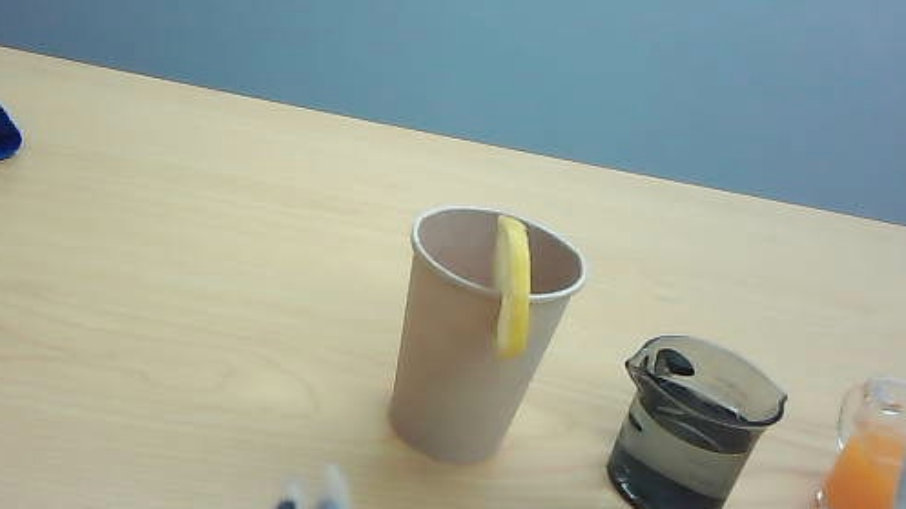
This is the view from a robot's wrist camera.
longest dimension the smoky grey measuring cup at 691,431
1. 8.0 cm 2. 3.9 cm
1. 8.0 cm
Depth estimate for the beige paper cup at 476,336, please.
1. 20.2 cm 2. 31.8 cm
2. 31.8 cm
